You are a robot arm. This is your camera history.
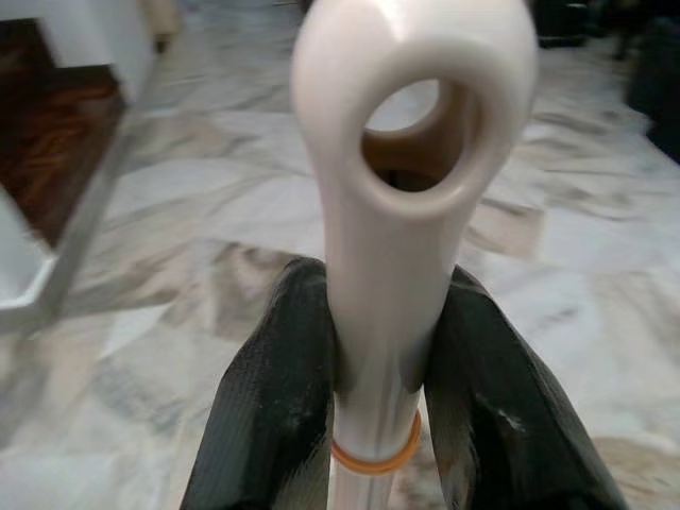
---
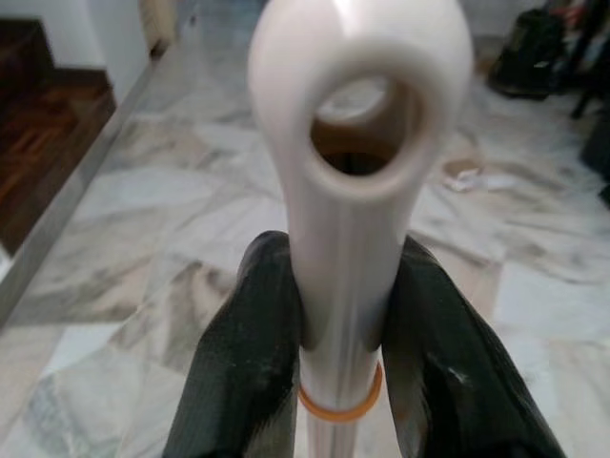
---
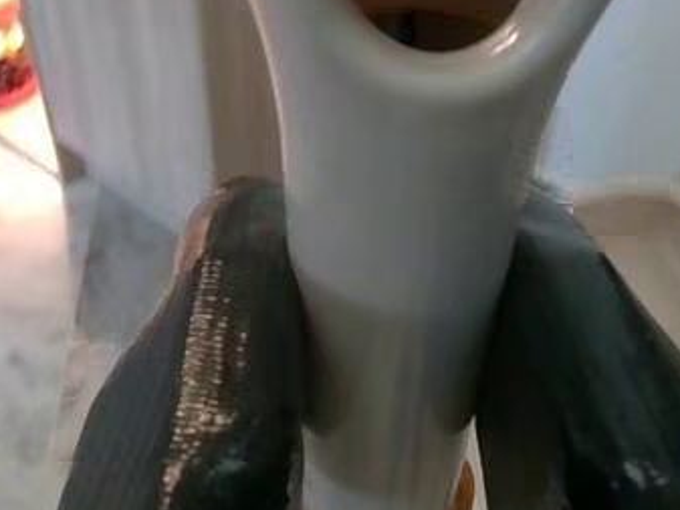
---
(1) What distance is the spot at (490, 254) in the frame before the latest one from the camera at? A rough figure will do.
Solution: 118 centimetres
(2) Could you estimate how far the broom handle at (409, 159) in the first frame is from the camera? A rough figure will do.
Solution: 7 centimetres
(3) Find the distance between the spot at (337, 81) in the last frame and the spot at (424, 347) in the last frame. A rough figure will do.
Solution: 3 centimetres
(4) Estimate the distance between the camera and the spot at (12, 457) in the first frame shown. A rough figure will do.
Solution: 82 centimetres
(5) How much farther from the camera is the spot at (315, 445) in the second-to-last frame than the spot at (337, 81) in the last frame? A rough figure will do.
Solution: 6 centimetres
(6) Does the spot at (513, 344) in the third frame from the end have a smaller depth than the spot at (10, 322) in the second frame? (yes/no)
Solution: yes
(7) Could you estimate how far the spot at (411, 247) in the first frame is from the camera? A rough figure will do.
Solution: 6 centimetres
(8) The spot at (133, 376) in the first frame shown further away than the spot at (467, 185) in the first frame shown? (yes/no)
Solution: yes
